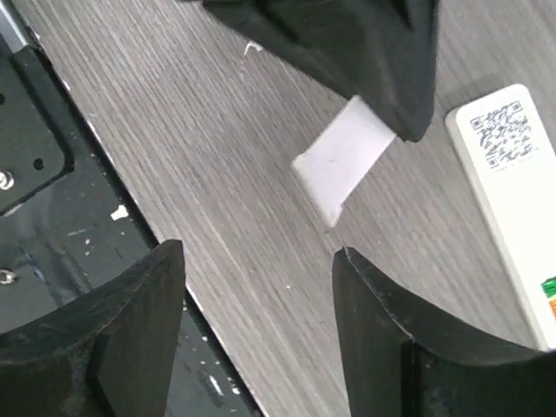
Q: Which lies at a shorter distance from the camera: point 19,191 or point 234,8? Tell me briefly.
A: Closer: point 234,8
Q: Give me the range from the camera to point 330,397. Tell me briefly.
A: Depth: 26.2 centimetres.
Q: At what distance from the camera does point 275,149 appear? Tell me briefly.
A: Close to 25.6 centimetres.
Q: Please report the distance between the lens and point 507,172. Tell me briefly.
A: Somewhere near 22.9 centimetres.
Q: How far does point 244,184 lie from the point of view of this shot? Tell me briefly.
A: Estimated at 25.8 centimetres.
Q: How far does point 224,157 lie from the point of view of this shot? Tell me briefly.
A: Around 25.7 centimetres.
